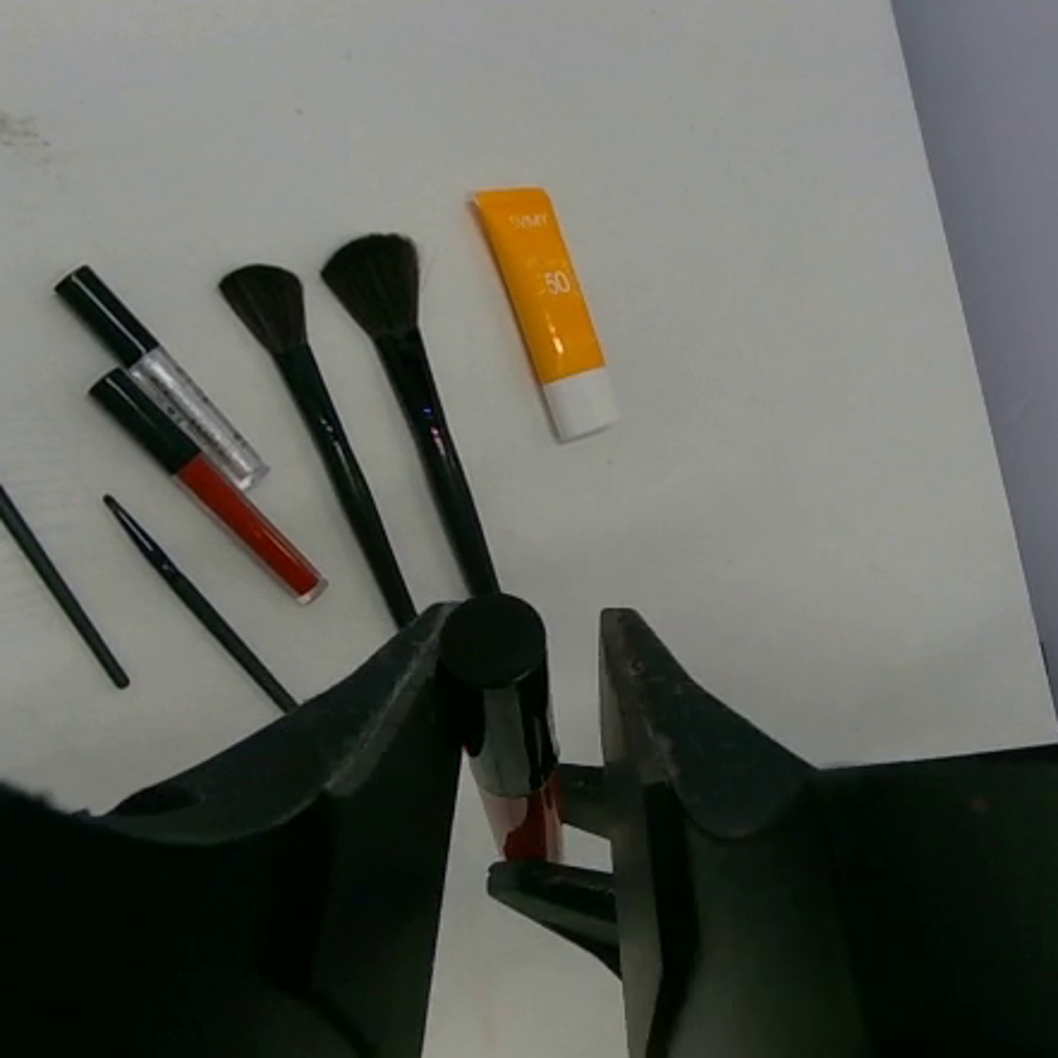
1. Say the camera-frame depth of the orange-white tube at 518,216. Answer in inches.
16.4
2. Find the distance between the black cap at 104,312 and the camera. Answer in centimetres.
30.4
